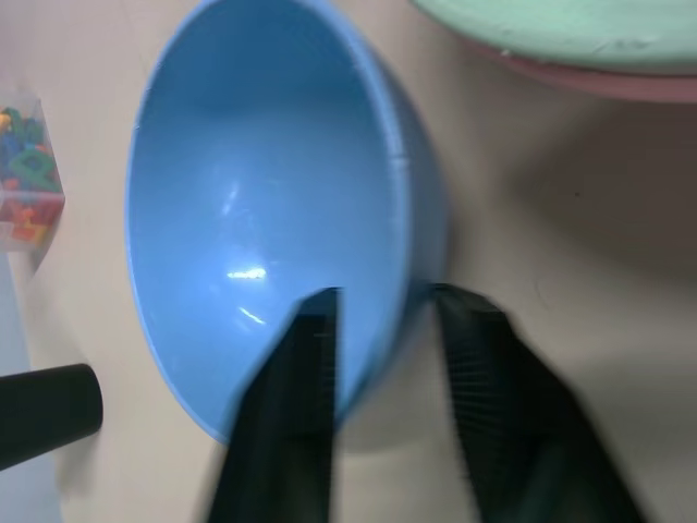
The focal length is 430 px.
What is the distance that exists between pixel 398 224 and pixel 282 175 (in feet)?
0.362

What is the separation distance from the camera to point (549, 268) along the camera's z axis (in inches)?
4.99

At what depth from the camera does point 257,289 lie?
7.64 inches

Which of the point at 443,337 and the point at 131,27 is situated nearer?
the point at 443,337

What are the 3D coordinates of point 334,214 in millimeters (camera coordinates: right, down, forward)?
(-5, -20, 168)

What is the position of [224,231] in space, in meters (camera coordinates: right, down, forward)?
(-0.057, -0.015, 0.198)

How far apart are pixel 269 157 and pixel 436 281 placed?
0.109 m

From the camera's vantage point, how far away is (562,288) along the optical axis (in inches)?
4.91

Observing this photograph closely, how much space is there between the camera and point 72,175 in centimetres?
40.5

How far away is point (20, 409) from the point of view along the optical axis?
32.6 centimetres

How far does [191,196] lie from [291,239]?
5.1 centimetres

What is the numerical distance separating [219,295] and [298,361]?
0.133m

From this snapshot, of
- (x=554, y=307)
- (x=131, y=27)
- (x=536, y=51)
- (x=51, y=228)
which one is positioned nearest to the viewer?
(x=536, y=51)

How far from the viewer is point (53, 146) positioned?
0.435 m

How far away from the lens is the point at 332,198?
16.7cm

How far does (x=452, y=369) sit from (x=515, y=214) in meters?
0.067

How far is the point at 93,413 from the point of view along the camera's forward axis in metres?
0.368

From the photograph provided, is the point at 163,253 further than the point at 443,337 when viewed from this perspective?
Yes

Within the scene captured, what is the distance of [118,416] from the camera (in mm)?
364

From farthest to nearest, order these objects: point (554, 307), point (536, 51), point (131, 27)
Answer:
point (131, 27), point (554, 307), point (536, 51)

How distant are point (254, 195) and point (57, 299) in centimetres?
37.2

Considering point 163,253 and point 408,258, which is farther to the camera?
point 163,253

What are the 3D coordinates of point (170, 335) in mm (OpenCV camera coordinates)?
(-74, 29, 179)
